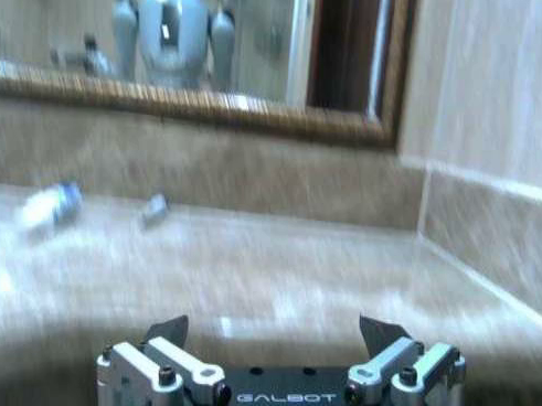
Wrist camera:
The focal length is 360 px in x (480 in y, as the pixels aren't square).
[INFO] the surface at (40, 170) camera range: 67.1 centimetres
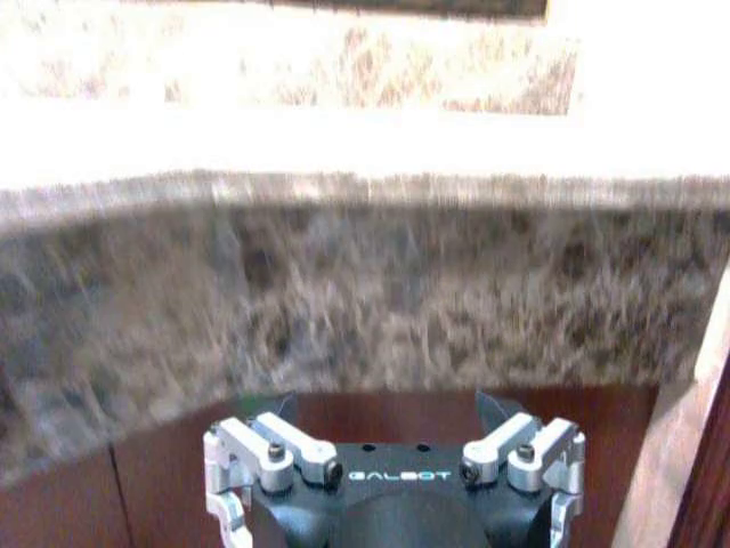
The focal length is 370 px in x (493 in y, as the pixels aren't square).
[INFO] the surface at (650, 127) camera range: 50.2 centimetres
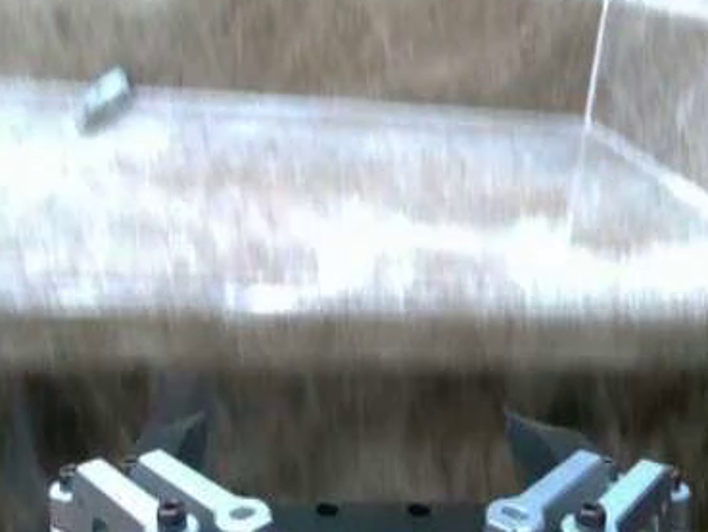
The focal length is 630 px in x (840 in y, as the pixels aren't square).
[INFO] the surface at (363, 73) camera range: 67.2 centimetres
